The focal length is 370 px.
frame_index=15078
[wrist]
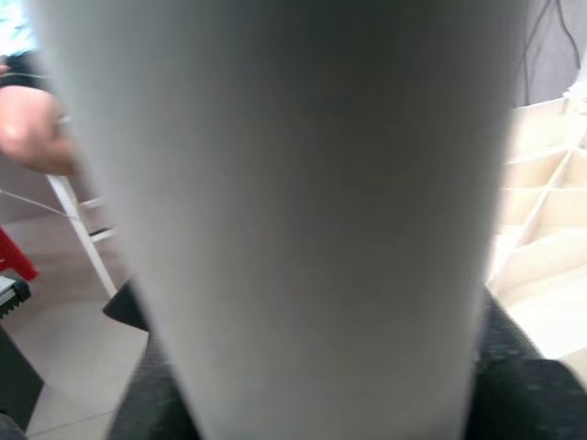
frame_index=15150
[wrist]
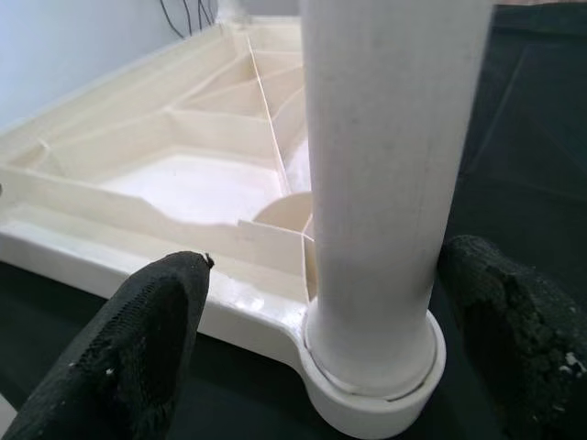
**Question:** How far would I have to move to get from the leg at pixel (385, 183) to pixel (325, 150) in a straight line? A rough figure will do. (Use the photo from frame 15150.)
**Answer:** 13 millimetres

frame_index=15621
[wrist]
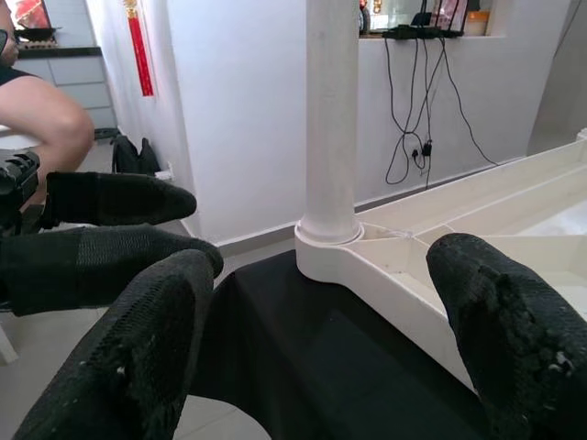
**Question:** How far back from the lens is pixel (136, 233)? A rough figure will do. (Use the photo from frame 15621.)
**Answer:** 132 millimetres

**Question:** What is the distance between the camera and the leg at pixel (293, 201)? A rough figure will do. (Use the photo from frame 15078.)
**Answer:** 53 millimetres

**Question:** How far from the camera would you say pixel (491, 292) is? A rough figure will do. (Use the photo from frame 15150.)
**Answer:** 73 millimetres

